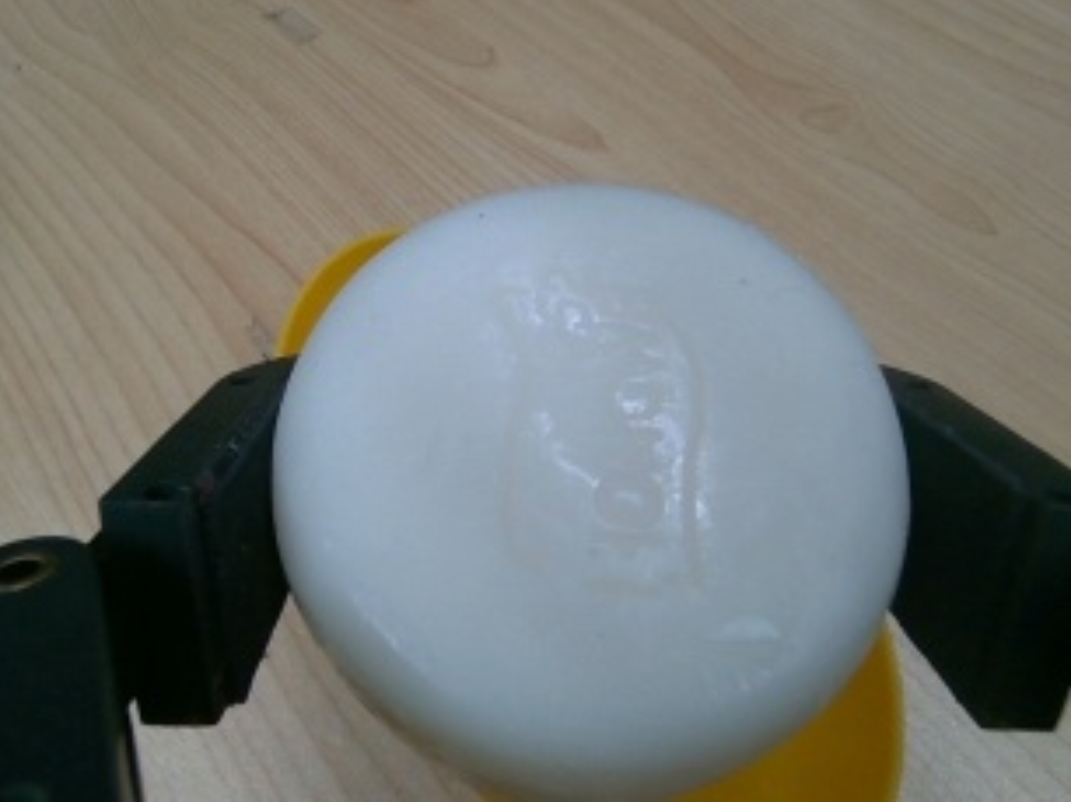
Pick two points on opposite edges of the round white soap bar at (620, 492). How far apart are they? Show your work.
Physical size ~ 6.3 cm
Edges: (274, 492), (904, 492)
Apparent size = 904 - 274 = 630 px
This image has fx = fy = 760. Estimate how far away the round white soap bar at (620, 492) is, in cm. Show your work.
Distance from the camera = focal length * physical size / apparent size = 760 * 6.3 / 630 = 7.6 cm
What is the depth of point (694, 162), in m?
0.22
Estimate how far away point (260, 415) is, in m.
0.08
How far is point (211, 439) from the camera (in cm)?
7.8
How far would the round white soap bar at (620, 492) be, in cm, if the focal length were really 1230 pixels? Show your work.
Distance from the camera = focal length * physical size / apparent size = 1230 * 6.3 / 630 = 12.3 cm
